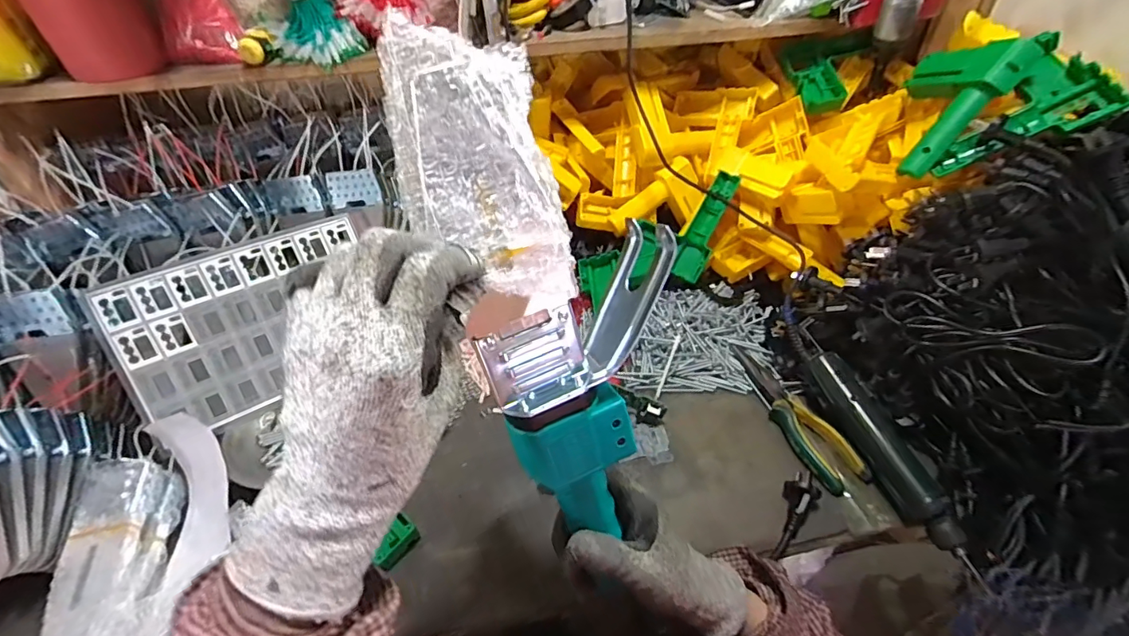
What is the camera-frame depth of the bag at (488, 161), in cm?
24.4
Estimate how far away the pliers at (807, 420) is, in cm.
56.2
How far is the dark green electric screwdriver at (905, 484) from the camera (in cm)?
51.2
